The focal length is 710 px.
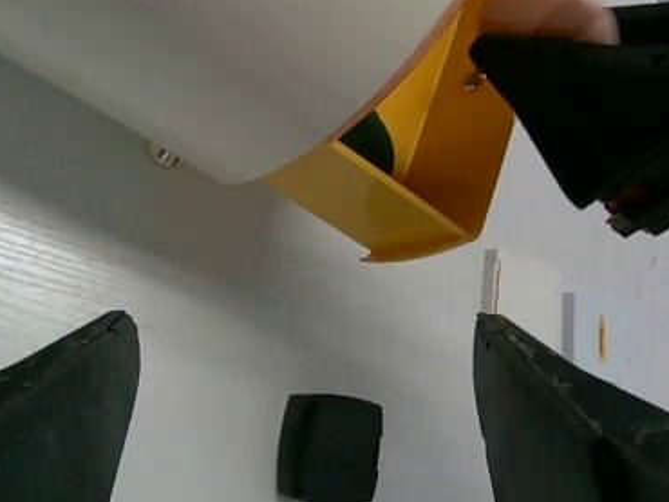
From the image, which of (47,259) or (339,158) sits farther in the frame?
(47,259)

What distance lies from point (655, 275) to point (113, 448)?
2.196 feet

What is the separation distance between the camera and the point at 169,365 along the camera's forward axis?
40.9cm

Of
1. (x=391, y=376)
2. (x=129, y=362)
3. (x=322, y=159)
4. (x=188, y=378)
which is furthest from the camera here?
(x=391, y=376)

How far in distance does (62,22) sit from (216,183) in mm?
194

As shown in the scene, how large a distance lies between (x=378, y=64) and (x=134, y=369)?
14.4cm

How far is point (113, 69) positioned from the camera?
0.268 m

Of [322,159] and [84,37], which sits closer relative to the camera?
[84,37]

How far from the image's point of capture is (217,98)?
269 millimetres

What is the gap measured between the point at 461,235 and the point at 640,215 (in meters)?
0.079

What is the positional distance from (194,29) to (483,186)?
0.512ft

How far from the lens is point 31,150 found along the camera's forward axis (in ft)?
1.244

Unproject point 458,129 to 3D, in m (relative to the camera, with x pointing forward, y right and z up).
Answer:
(0.379, 0.066, 0.065)

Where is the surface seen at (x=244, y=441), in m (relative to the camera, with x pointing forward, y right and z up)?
(0.430, -0.054, -0.116)

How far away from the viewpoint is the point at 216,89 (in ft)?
0.868

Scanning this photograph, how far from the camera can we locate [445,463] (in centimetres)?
51.8

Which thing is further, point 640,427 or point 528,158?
point 528,158

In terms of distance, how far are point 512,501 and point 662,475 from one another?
5.6 centimetres

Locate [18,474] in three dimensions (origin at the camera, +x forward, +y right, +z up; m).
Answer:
(0.093, -0.042, -0.030)

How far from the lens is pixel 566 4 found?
267 mm

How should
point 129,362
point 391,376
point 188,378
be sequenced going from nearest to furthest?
point 129,362
point 188,378
point 391,376

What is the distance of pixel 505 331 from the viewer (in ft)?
0.422

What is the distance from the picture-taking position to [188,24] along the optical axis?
240mm
